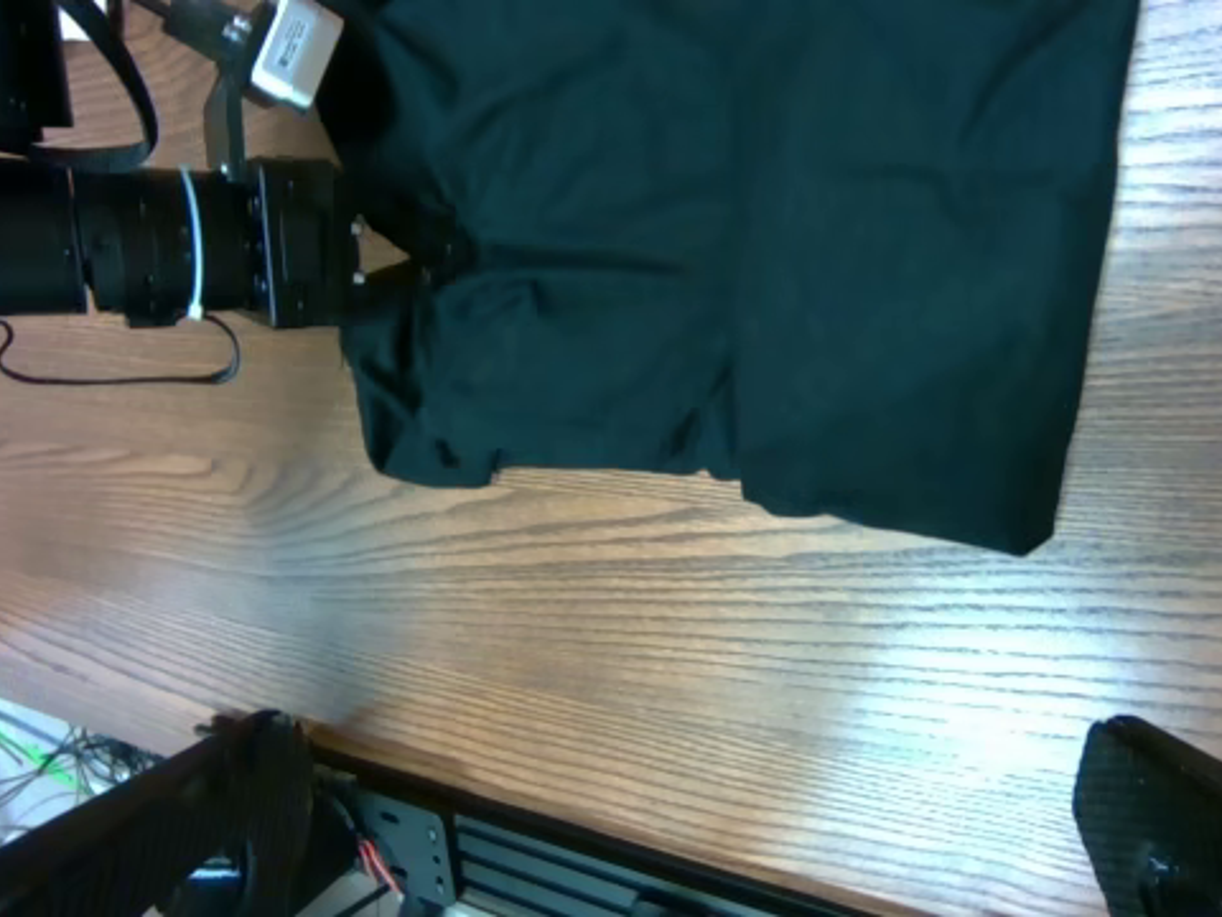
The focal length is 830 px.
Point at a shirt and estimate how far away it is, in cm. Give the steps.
Pixel: (752, 233)
Endpoints: (431, 277), (1098, 277)
Size in the image = 1098 − 431 = 667 px
Real size ≈ 28.4 cm
Distance from the camera = focal length × real size ÷ size in the image = 830 × 28.4 ÷ 667 = 35.3 cm
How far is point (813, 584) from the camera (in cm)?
37.7
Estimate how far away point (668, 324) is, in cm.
35.6
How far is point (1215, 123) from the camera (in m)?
0.269
